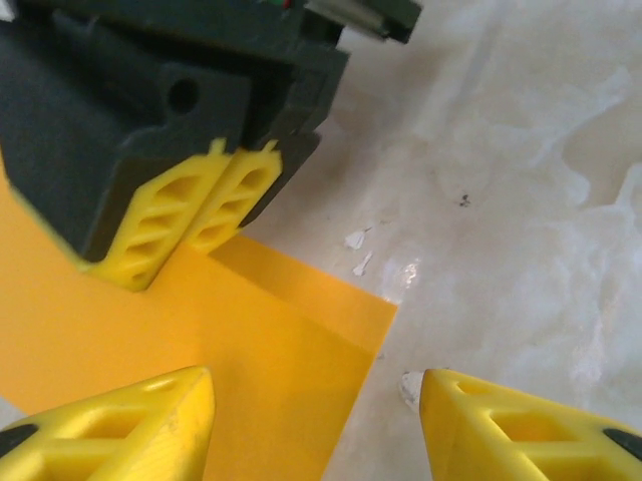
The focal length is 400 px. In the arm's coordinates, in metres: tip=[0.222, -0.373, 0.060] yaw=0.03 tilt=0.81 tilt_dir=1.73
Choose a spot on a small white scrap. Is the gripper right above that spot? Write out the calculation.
Small white scrap: pixel (359, 270)
Where the gripper would land: (335, 387)
Gap right in the image ≈ 0.009 m
Gap up in the image ≈ 0.042 m
Image right, in the arm's axes = (cos(yaw), sin(yaw)) = (cos(0.03), sin(0.03)) = (1.000, 0.030)
Image up, in the arm's axes = (-sin(yaw), cos(yaw)) = (-0.030, 1.000)
Move = gap right * image right + gap up * image up = 0.009 * (1.000, 0.030) + 0.042 * (-0.030, 1.000) = (0.008, 0.042) m
Goal = tip + move = (0.222, -0.373) + (0.008, 0.042) = (0.230, -0.331) m
Length of the move = sqrt(0.008^2 + 0.042^2) = 0.043 m
Lined up (within 0.02 m)? 0.043 >= 0.02, so no
